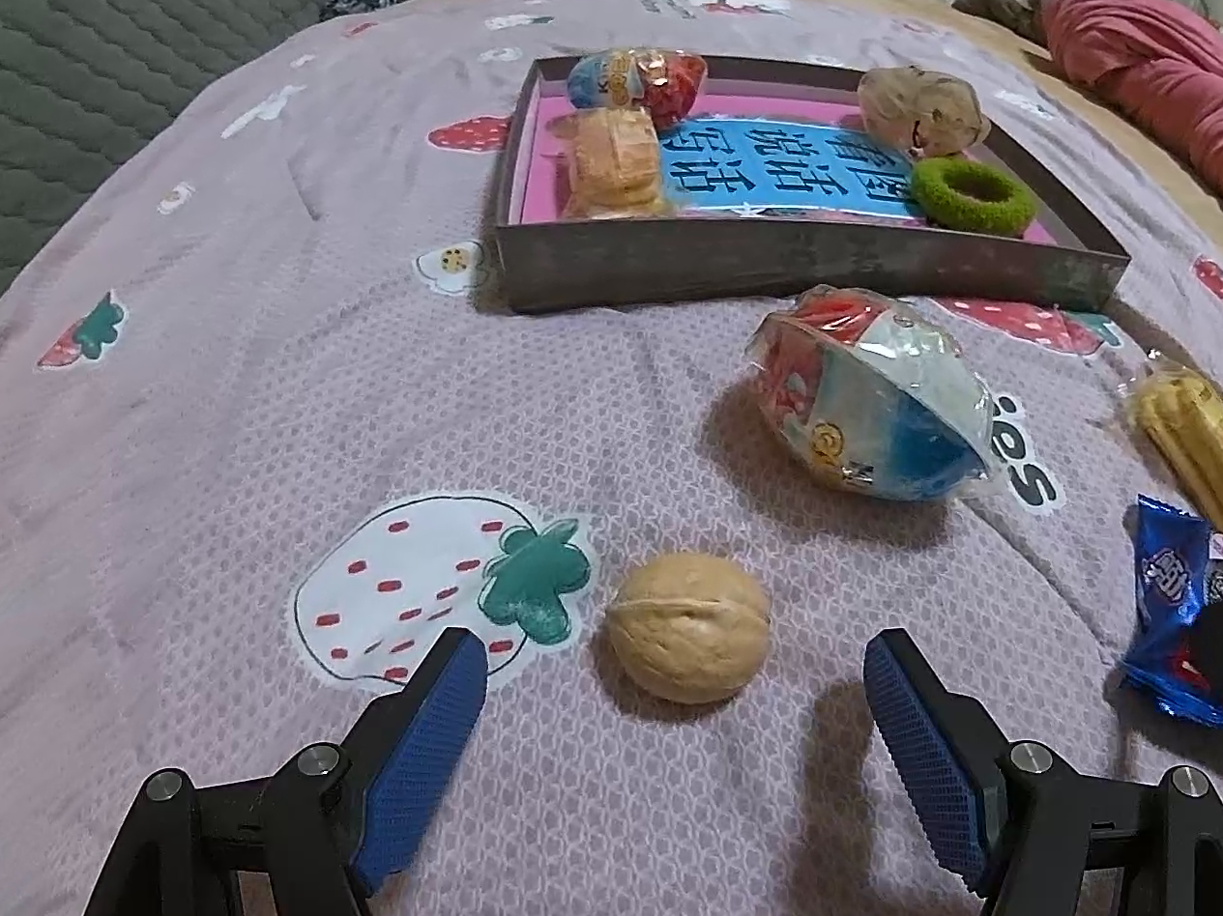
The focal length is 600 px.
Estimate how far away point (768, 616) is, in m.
0.128
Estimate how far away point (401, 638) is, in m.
0.125
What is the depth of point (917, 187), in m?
0.269
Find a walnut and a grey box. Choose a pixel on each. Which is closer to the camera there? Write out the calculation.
Walnut: at (688, 640), depth ≈ 11.7 cm
Grey box: at (788, 271), depth ≈ 22.2 cm
Comparison: 11.7 < 22.2
Closer to the camera: walnut
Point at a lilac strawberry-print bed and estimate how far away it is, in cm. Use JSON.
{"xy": [208, 357], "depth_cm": 17.5}
